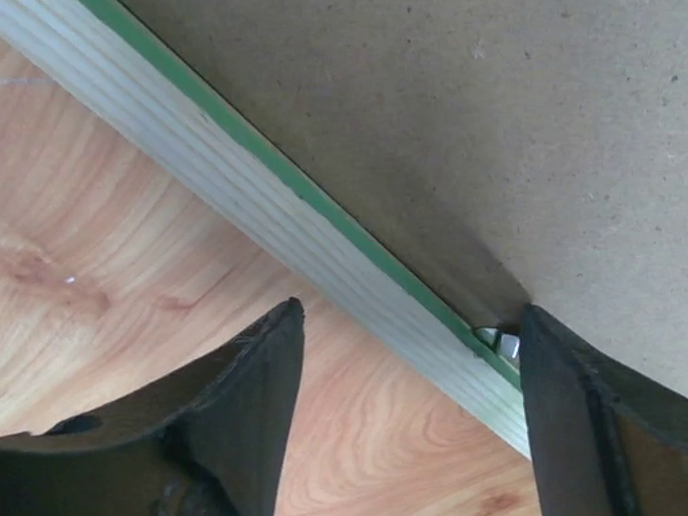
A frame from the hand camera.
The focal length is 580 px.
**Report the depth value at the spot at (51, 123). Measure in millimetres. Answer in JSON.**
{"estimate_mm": 134}

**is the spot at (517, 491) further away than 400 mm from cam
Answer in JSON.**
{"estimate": false}

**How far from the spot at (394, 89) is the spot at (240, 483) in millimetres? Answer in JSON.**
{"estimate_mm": 77}

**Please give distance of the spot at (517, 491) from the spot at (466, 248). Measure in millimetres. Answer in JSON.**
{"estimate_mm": 122}

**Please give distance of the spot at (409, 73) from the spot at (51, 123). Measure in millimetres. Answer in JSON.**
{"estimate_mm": 80}

